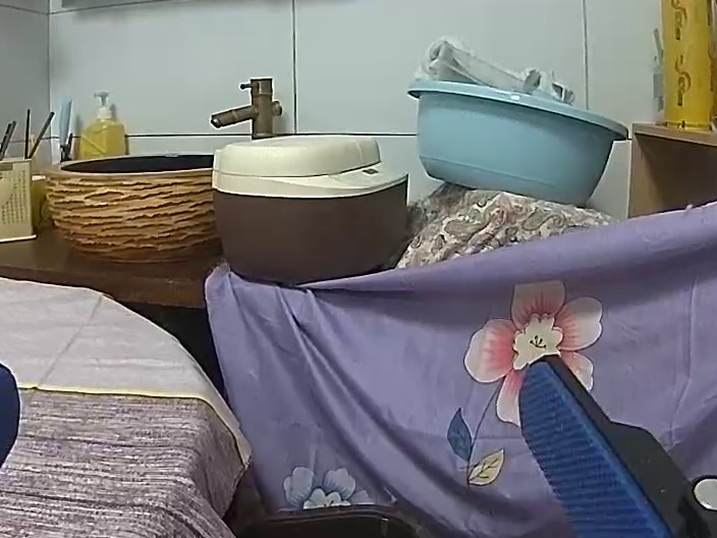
> Would the centre of the photo get closer to the blue basin near column 512, row 142 if the blue basin near column 512, row 142 were nudged slightly leftward? Return JSON.
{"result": "yes"}
> Which way should the camera pan to bring the blue basin near column 512, row 142 to the centre of the view, right or left? Return JSON.
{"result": "right"}
> Should the camera pan left to bring the wicker basin near column 132, row 205 to the centre of the shot? Return JSON.
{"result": "yes"}
